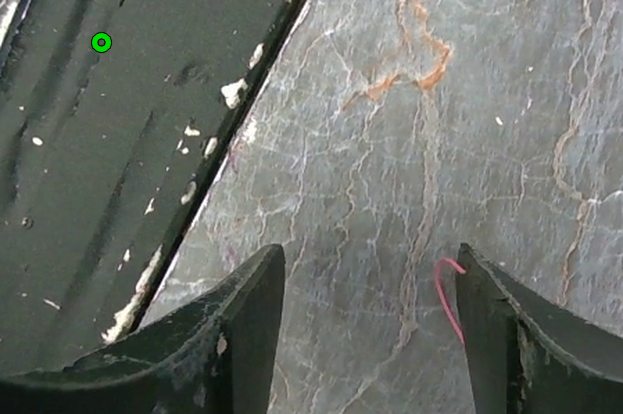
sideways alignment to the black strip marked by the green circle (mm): 71 left
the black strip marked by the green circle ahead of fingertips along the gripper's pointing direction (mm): 43
